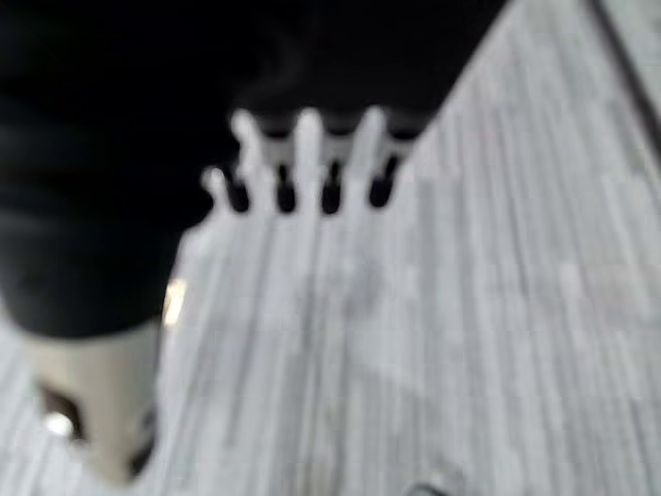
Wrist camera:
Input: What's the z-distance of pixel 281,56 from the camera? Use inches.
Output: 2.5 inches
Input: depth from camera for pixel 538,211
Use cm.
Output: 44.2 centimetres
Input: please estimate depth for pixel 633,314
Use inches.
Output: 14.5 inches
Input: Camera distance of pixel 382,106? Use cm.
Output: 8.2 centimetres
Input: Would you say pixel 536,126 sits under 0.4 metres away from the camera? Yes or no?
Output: no
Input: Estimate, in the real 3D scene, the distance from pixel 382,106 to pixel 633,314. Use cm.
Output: 45.9 centimetres
